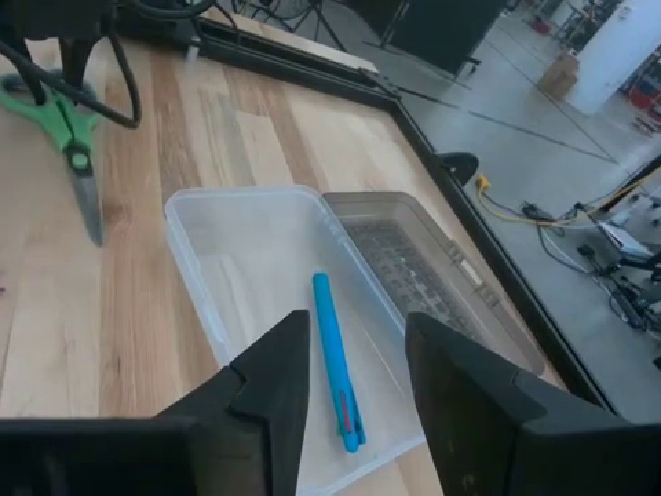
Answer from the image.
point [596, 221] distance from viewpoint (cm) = 316
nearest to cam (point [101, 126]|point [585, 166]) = point [101, 126]
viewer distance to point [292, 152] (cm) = 49
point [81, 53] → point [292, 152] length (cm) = 22
